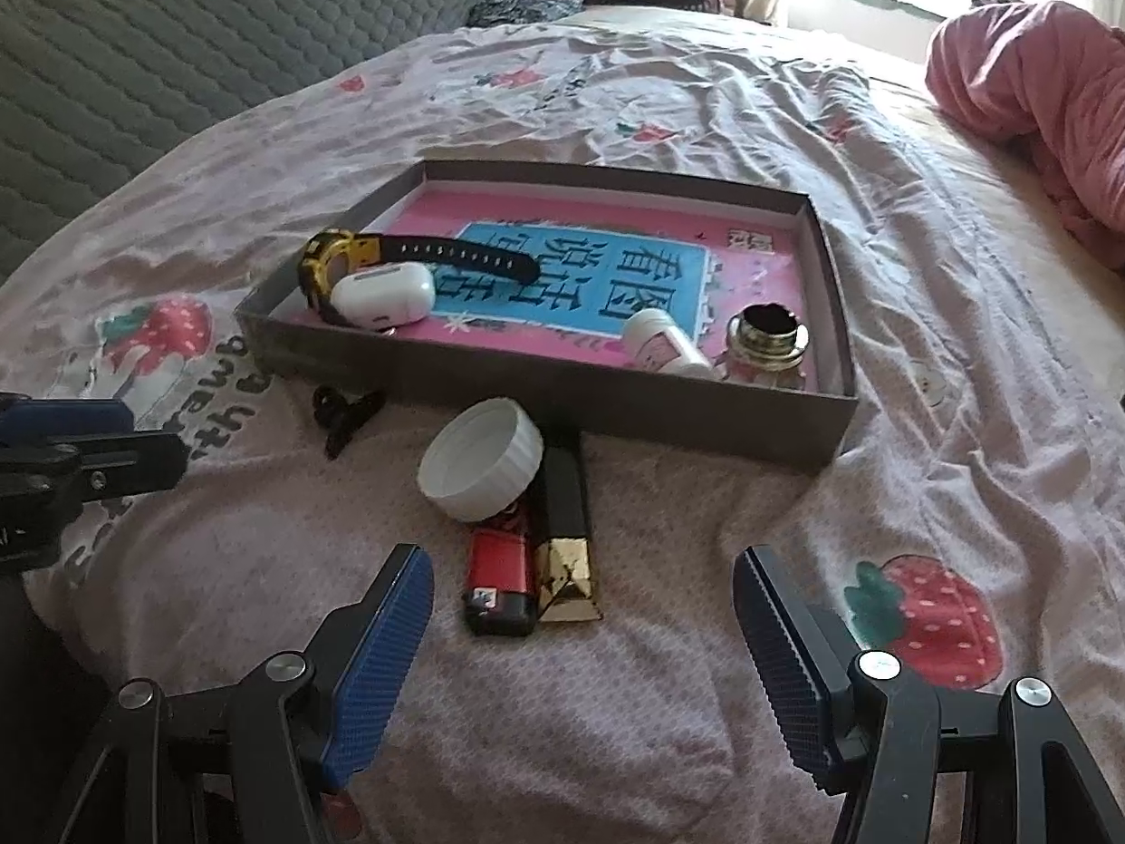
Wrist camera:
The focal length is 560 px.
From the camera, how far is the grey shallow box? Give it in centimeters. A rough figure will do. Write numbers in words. twenty-two centimetres
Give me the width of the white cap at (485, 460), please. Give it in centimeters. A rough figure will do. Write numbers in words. five centimetres
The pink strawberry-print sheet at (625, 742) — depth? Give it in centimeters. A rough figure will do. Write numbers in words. fifteen centimetres
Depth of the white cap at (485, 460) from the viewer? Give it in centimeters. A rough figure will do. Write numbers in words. twenty-one centimetres
